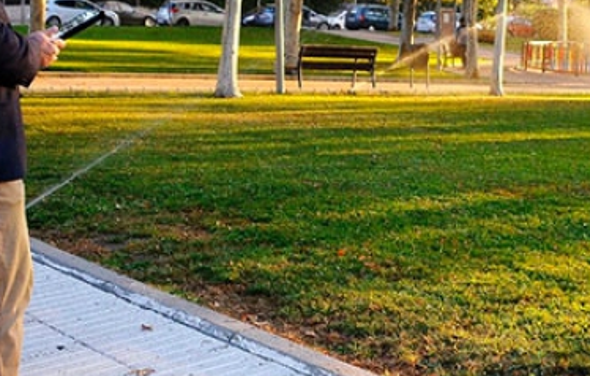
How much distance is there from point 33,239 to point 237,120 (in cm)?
715

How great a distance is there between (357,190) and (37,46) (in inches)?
218

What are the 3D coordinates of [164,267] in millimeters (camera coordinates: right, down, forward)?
(-845, 517, 6698)

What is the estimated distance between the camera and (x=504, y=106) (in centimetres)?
1770

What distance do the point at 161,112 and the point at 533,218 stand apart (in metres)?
9.12

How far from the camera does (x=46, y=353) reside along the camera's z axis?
17.0ft

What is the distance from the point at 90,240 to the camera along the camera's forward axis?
7.49 m

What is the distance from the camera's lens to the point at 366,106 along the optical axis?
1729cm

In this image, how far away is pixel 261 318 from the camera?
222 inches

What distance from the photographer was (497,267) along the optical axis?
6.24 metres

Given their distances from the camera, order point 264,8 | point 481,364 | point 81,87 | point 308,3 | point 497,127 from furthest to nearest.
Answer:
point 308,3 > point 264,8 > point 81,87 > point 497,127 > point 481,364

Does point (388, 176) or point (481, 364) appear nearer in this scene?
point (481, 364)

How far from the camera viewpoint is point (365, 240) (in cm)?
708

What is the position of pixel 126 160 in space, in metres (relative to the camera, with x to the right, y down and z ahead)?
(-1.78, -0.31, 10.83)

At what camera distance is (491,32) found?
4890cm

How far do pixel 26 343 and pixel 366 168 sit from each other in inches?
208

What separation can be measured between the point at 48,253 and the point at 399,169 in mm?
4033

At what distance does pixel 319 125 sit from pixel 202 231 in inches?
254

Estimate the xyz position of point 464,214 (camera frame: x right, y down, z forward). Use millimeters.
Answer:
(1367, 214, 7791)

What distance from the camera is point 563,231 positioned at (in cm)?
710

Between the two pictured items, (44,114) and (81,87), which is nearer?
(44,114)

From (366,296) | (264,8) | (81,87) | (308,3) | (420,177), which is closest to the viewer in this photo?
(366,296)

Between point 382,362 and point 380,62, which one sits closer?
point 382,362
